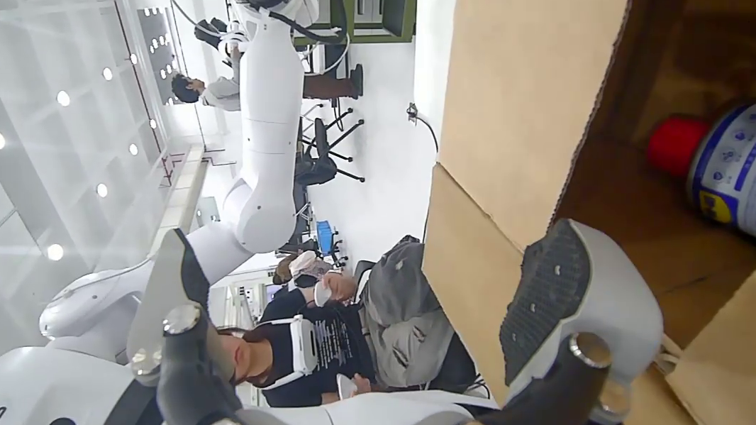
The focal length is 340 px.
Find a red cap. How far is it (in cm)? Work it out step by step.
Location: (674, 145)
Edge pixels: (662, 170), (687, 116)
Span in pixels = sqrt((687 - 662)^2 + (170 - 116)^2) = 60 px
True span ≈ 3.4 cm
Depth = focal length * true span / span in pixels = 340 * 3.4 / 60 = 19.3 cm
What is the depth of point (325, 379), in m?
1.05
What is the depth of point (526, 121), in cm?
15.2
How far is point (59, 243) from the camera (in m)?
4.08
